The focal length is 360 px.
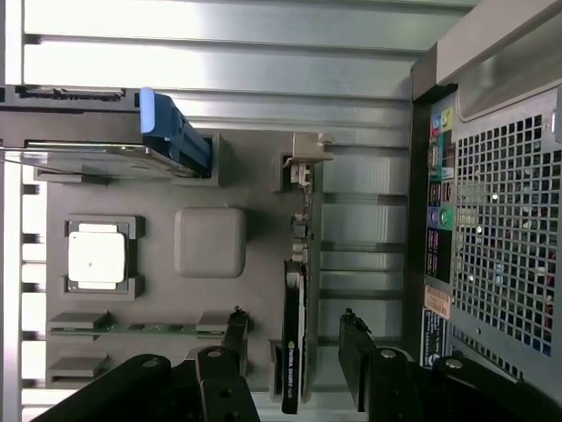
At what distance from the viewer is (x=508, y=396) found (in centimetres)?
8.2

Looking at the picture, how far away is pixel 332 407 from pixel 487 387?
0.25 m

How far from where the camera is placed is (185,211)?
0.485ft

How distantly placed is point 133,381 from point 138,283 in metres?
0.20

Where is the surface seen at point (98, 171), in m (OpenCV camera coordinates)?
(-0.120, -0.026, 0.234)

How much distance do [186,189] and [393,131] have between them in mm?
175

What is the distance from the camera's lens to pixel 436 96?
261 millimetres

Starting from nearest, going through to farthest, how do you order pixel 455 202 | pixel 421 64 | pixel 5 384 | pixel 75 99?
pixel 75 99, pixel 455 202, pixel 421 64, pixel 5 384

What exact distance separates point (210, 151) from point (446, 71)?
6.43 inches

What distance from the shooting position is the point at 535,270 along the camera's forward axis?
168 mm

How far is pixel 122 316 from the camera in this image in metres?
0.28

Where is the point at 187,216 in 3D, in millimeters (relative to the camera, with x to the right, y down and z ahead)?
(-38, 2, 147)

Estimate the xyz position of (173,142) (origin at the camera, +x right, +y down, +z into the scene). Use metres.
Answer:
(-0.045, -0.029, 0.150)

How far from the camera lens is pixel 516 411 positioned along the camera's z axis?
76mm

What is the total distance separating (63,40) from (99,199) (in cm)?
13.4

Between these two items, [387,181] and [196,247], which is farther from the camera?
[387,181]

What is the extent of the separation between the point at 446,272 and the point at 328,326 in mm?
104

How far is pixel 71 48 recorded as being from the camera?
0.29 m

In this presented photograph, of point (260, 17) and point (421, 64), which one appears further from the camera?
point (260, 17)

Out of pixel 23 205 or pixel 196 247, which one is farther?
pixel 23 205

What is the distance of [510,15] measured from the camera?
0.17 meters

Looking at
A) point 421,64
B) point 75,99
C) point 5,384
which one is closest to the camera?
point 75,99

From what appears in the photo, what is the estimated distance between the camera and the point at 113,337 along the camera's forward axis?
281 millimetres
